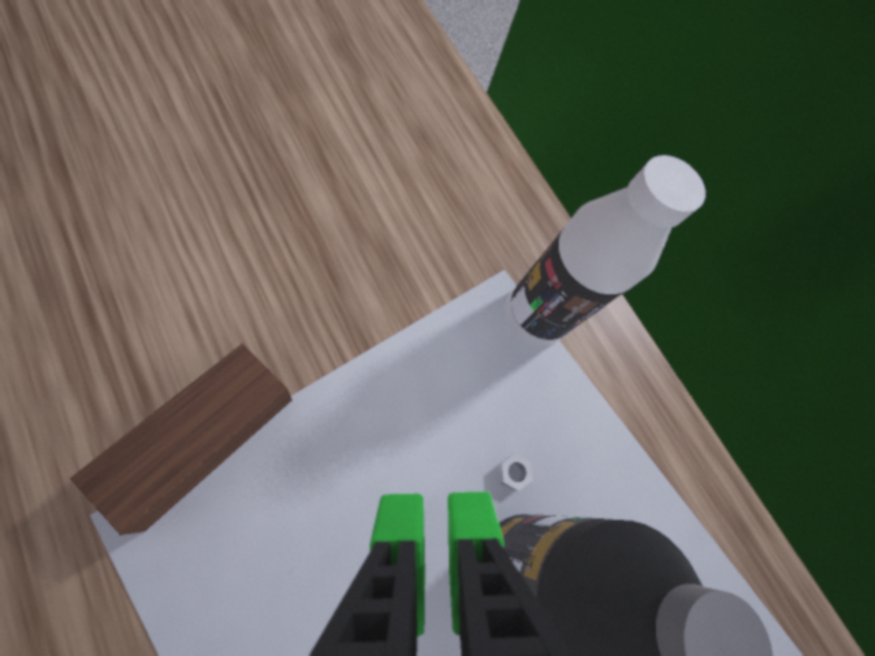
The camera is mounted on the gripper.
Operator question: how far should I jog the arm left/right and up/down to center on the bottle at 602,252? 8.6cm to the right and 7.3cm up.
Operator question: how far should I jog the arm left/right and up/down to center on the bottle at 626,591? 6.8cm to the right and 5.0cm down.
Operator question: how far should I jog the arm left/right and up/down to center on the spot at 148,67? 22.3cm to the left and 22.5cm up.
